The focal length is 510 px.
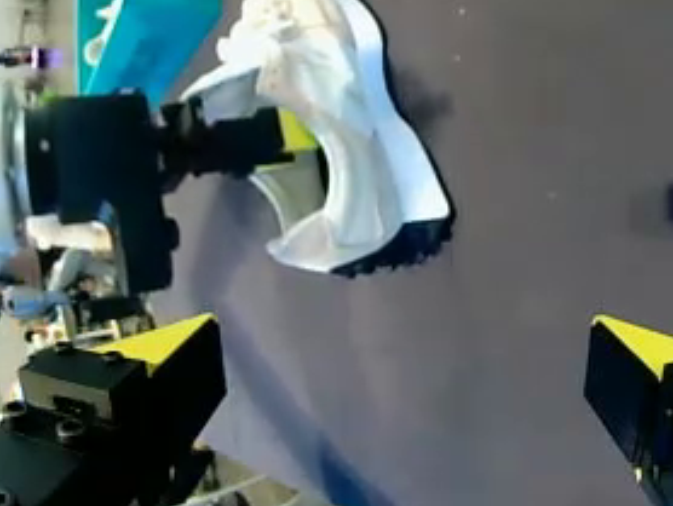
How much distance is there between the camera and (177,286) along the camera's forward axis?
89.7 centimetres

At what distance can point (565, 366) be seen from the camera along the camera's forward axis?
0.309 meters

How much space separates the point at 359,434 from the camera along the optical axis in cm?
51.8

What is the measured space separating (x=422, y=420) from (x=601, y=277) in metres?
0.222

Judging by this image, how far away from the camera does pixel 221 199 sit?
66.7 centimetres

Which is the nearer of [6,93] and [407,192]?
[6,93]

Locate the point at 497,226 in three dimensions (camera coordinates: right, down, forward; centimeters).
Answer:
(10.7, -1.6, 33.0)

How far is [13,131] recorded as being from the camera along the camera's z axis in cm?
22.5

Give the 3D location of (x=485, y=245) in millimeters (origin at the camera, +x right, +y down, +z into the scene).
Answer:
(102, -3, 341)

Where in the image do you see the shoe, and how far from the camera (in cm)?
(354,115), 35.1 cm

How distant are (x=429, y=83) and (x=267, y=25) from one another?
0.441 feet

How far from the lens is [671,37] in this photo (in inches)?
8.14

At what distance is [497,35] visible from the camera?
295 mm

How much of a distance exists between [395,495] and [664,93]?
0.453 meters

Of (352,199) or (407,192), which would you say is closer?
(352,199)

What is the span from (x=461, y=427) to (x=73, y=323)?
5.048 meters

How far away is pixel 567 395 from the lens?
311mm

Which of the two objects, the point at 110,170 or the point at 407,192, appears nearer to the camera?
the point at 110,170
